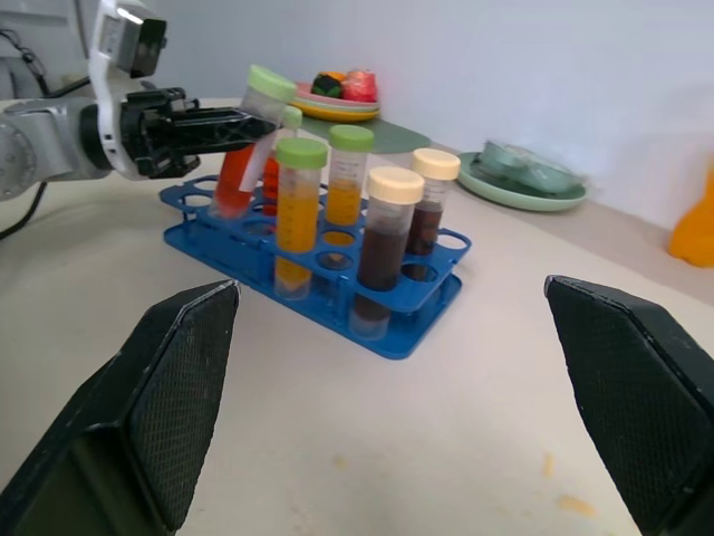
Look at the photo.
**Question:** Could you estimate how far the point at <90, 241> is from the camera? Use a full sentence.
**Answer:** The depth at the point at <90, 241> is 36.5 cm.

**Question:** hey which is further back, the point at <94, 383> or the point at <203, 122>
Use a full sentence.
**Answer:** In terms of distance to the camera, between the point at <94, 383> and the point at <203, 122> the larger belongs to the point at <203, 122>.

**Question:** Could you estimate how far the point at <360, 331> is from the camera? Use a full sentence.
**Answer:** Looking through the camera, the point at <360, 331> is about 30.5 cm away.

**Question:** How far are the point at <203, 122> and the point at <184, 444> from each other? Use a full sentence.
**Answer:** As the crow flies, the point at <203, 122> to the point at <184, 444> is 28.0 cm.

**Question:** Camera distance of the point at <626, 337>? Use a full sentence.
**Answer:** Seen from the camera, the point at <626, 337> lies at a depth of 7.2 cm.

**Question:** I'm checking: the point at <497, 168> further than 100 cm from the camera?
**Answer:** no

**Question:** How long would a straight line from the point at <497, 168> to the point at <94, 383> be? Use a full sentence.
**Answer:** Taking depth into account, the point at <497, 168> and the point at <94, 383> are 60.5 cm apart.

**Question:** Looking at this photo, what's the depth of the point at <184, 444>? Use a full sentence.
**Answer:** The distance between the camera and the point at <184, 444> comes out to 7.1 cm.

